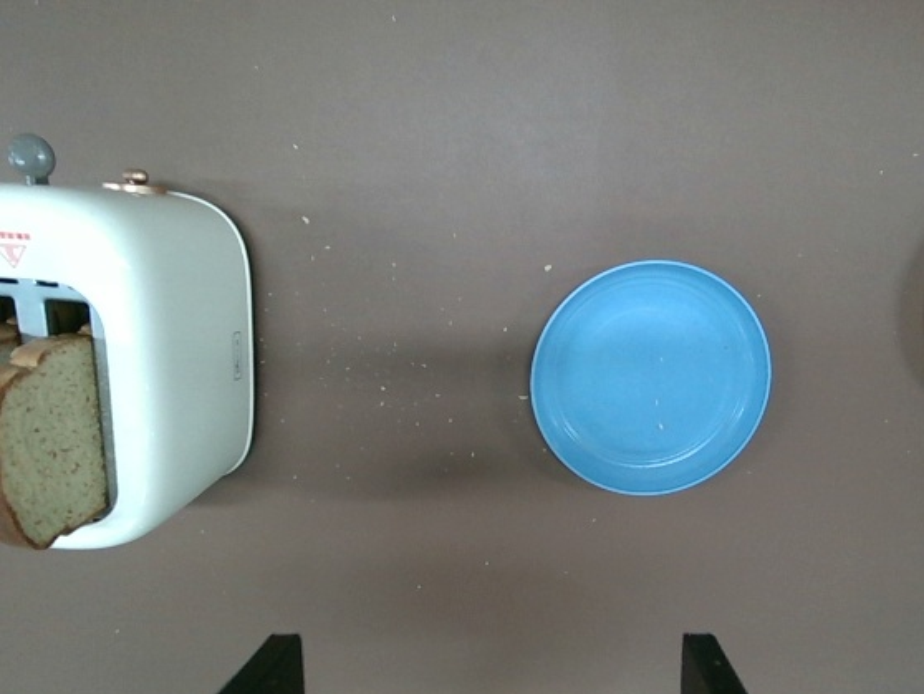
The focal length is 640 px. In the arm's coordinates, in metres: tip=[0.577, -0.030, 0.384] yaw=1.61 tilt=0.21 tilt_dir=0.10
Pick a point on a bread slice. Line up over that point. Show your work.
Bread slice: pixel (53, 464)
Spot straight below the gripper: (516, 341)
Error right in the image ≈ -0.254 m
Error up in the image ≈ -0.021 m
Image right, in the arm's axes = (cos(yaw), sin(yaw)) = (cos(1.61), sin(1.61)) = (-0.039, 0.999)
Image up, in the arm's axes = (-sin(yaw), cos(yaw)) = (-0.999, -0.039)
Move = error right · image right + error up · image up = -0.254 · (-0.039, 0.999) + (-0.021) · (-0.999, -0.039) = (0.031, -0.253) m
Goal = tip + move = (0.577, -0.030) + (0.031, -0.253) = (0.608, -0.283) m
Distance to move = √(0.031² + (-0.253)²) = 0.255 m
Lined up before the move (within 0.02 m)? 0.255 ≥ 0.02, so no
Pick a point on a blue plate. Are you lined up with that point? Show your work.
Blue plate: pixel (653, 371)
Spot straight below the gripper: (516, 341)
Error right in the image ≈ 0.115 m
Error up in the image ≈ -0.028 m
Image right, in the arm's axes = (cos(yaw), sin(yaw)) = (cos(1.61), sin(1.61)) = (-0.039, 0.999)
Image up, in the arm's axes = (-sin(yaw), cos(yaw)) = (-0.999, -0.039)
Move = error right · image right + error up · image up = 0.115 · (-0.039, 0.999) + (-0.028) · (-0.999, -0.039) = (0.023, 0.116) m
Goal = tip + move = (0.577, -0.030) + (0.023, 0.116) = (0.600, 0.086) m
Distance to move = √(0.023² + 0.116²) = 0.118 m
Lined up (within 0.02 m)? 0.118 ≥ 0.02, so no
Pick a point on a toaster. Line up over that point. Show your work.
Toaster: pixel (129, 257)
Spot straight below the gripper: (516, 341)
Error right in the image ≈ -0.218 m
Error up in the image ≈ 0.087 m
Image right, in the arm's axes = (cos(yaw), sin(yaw)) = (cos(1.61), sin(1.61)) = (-0.039, 0.999)
Image up, in the arm's axes = (-sin(yaw), cos(yaw)) = (-0.999, -0.039)
Move = error right · image right + error up · image up = -0.218 · (-0.039, 0.999) + 0.087 · (-0.999, -0.039) = (-0.078, -0.221) m
Goal = tip + move = (0.577, -0.030) + (-0.078, -0.221) = (0.499, -0.251) m
Distance to move = √((-0.078)² + (-0.221)²) = 0.234 m
Lined up before the move (within 0.02 m)? 0.234 ≥ 0.02, so no
